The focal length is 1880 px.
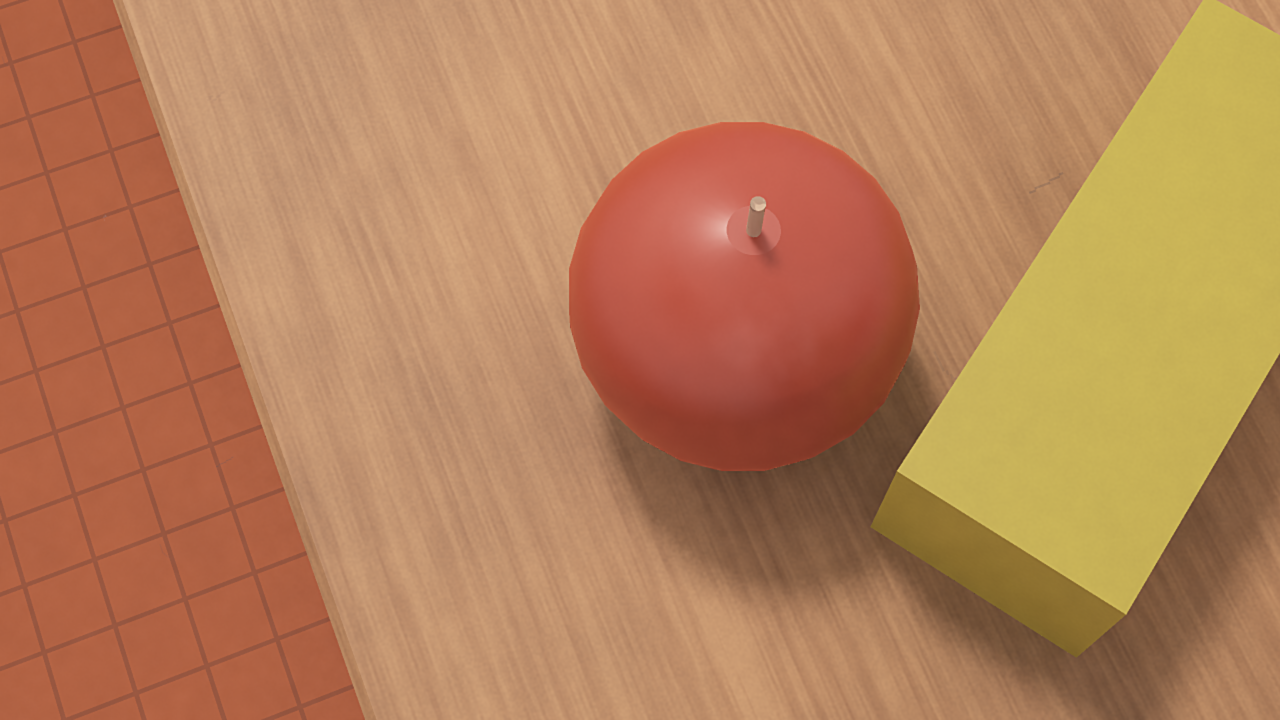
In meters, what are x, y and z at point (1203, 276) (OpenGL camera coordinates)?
(0.098, 0.015, -0.327)

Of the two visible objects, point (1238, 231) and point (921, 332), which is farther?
point (921, 332)

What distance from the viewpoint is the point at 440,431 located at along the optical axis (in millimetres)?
352

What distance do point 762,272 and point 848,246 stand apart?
0.016 metres

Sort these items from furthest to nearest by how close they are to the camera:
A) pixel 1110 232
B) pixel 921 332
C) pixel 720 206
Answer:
pixel 921 332
pixel 1110 232
pixel 720 206

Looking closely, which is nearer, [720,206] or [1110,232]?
[720,206]

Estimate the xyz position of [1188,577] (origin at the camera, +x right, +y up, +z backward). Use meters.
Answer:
(0.101, -0.040, -0.344)

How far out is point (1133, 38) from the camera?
38.4cm

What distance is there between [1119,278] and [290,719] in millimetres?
878

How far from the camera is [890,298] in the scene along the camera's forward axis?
1.025 feet

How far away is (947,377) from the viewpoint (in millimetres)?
357

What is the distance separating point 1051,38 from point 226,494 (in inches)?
34.28

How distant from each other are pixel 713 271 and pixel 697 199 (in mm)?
13

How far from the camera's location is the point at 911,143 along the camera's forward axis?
37.5cm

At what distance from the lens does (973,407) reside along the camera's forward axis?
318 mm

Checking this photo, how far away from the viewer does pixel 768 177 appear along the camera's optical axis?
0.310 meters

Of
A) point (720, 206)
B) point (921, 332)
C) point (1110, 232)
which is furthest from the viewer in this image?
point (921, 332)

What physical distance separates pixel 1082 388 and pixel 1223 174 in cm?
4.9

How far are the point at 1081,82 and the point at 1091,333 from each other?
7.8cm

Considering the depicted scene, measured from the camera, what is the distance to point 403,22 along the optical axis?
38.3cm

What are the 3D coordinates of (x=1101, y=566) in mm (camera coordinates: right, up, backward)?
(76, -34, -309)

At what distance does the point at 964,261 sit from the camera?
366 millimetres

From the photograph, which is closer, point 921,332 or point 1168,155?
point 1168,155
